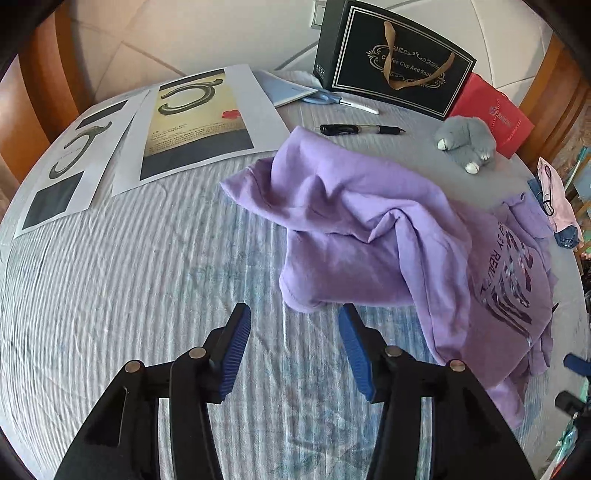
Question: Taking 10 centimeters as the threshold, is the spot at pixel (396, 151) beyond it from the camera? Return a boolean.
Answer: True

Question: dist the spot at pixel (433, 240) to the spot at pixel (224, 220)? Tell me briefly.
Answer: My estimate is 16.0 centimeters.

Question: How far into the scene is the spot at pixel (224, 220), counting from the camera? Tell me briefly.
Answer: I'd estimate 17.9 centimeters.

